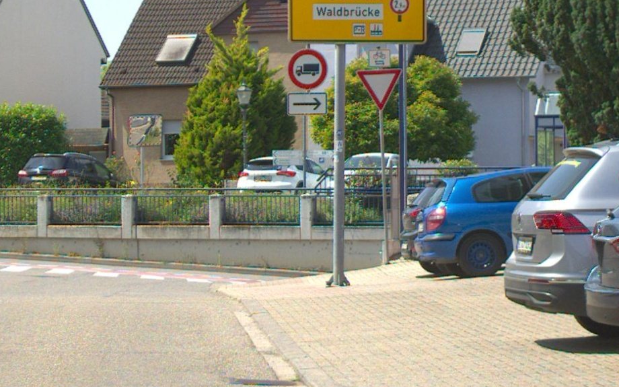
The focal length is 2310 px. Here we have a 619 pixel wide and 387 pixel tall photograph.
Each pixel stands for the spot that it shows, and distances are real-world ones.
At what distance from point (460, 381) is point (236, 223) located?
45318 millimetres

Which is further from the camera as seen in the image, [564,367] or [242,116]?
[242,116]

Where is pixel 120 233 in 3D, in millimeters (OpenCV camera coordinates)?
(-5180, 1086, 62852)

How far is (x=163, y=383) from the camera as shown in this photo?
16.6m

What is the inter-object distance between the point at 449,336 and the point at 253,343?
174 cm

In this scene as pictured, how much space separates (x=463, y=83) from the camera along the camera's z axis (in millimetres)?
76311

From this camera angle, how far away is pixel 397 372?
17.3m

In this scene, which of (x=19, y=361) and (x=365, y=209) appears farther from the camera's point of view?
(x=365, y=209)

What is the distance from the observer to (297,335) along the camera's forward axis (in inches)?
832

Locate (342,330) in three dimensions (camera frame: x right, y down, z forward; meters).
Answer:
(0.32, 1.28, 21.81)

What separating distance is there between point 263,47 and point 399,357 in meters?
61.0

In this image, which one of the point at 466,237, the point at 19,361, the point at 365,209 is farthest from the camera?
the point at 365,209

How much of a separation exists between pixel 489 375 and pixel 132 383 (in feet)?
8.47

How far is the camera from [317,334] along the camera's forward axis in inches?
847

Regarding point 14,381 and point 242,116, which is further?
point 242,116

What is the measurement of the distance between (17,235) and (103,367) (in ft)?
153

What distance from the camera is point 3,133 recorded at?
258ft

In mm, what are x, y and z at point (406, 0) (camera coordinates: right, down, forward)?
(1386, -2762, 33235)

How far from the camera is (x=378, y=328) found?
21.9 m

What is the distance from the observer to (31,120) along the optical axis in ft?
257

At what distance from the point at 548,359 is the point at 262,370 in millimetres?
2212

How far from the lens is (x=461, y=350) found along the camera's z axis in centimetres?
1894

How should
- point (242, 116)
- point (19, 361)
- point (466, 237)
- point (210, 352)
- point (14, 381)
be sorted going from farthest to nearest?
point (242, 116) → point (466, 237) → point (210, 352) → point (19, 361) → point (14, 381)
